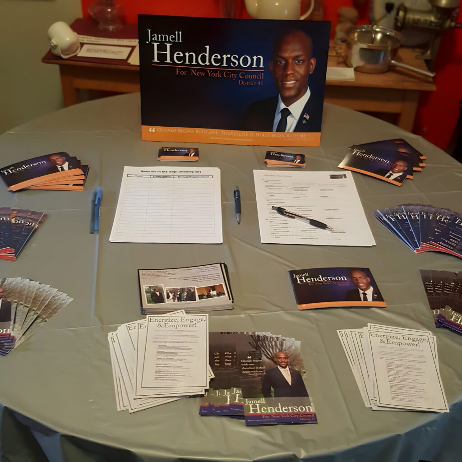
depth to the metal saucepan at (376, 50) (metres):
2.232
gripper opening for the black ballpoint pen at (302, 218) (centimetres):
1.1
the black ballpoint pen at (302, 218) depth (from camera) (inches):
62.1
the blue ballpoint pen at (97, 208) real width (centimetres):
1.2
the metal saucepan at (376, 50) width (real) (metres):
0.147
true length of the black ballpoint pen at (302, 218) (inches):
5.5
